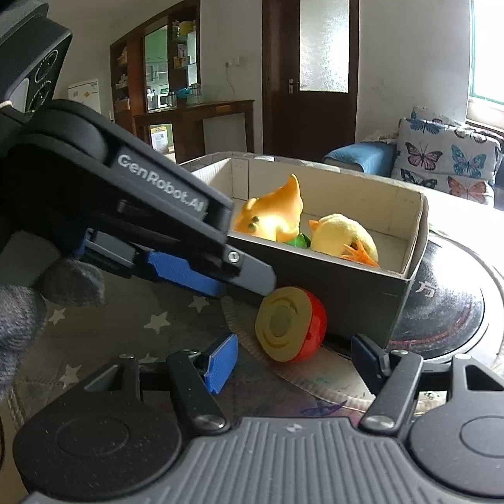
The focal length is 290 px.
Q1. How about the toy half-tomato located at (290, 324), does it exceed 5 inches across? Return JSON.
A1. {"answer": false}

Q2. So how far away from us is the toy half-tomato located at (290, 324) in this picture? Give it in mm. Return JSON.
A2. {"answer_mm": 192}

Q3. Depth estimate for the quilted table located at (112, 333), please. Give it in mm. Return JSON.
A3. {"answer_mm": 213}

